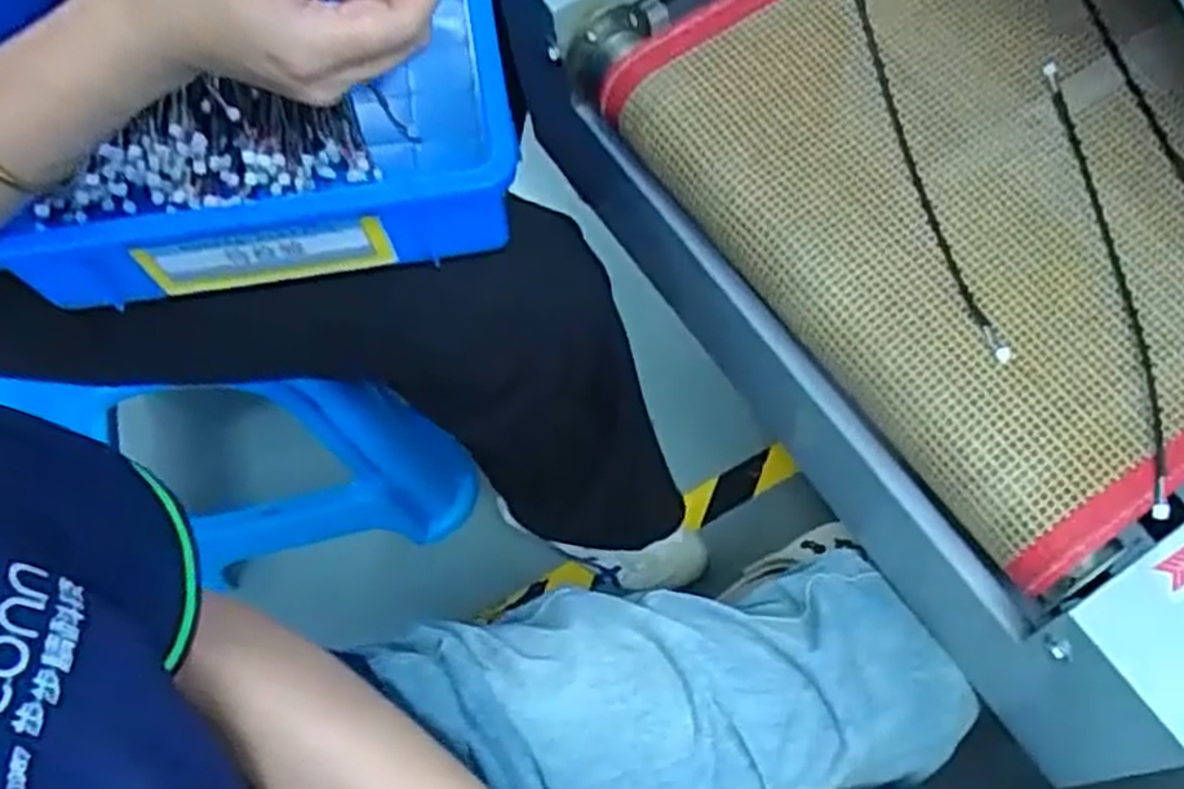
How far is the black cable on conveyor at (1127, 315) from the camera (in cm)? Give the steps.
Edge pixels: (1052, 63), (1165, 521)
Physical size ≈ 25.6 cm
Apparent size = √((1165 - 1052)² + (521 - 63)²) = 472 px
Focal length ≈ 960 px
Distance from the camera = focal length · physical size / apparent size = 960 · 25.6 / 472 = 52.1 cm
